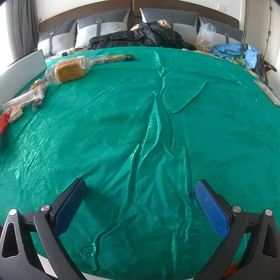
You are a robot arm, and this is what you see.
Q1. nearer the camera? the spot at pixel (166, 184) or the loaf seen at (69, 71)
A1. the spot at pixel (166, 184)

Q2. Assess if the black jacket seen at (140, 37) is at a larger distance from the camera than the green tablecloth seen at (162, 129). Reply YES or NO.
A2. YES

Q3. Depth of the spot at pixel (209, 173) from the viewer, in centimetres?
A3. 12.3 cm

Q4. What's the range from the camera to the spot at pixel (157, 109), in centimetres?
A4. 18.6 cm

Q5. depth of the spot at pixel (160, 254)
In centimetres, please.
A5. 7.6 cm

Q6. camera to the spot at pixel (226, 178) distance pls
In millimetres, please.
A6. 117 mm

